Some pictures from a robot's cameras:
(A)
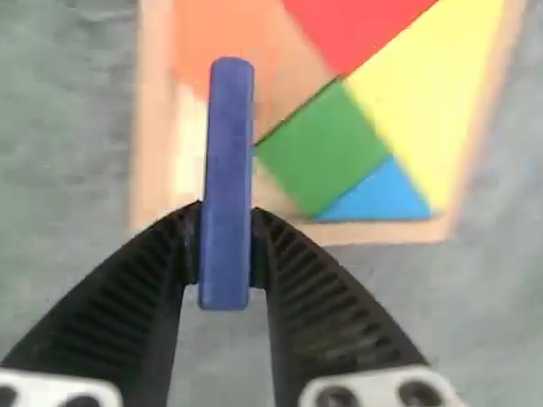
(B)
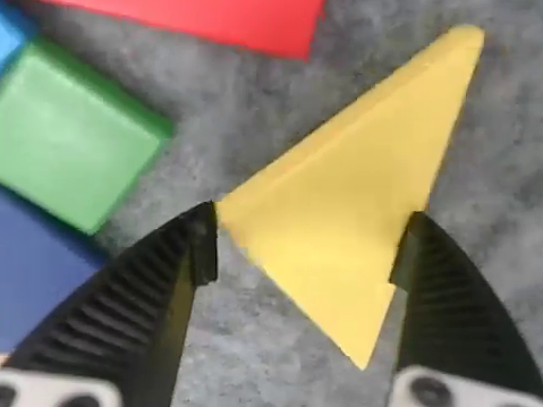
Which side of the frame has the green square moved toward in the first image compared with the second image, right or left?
right
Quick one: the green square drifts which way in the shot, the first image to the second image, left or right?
left
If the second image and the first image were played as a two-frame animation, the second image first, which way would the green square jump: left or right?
right
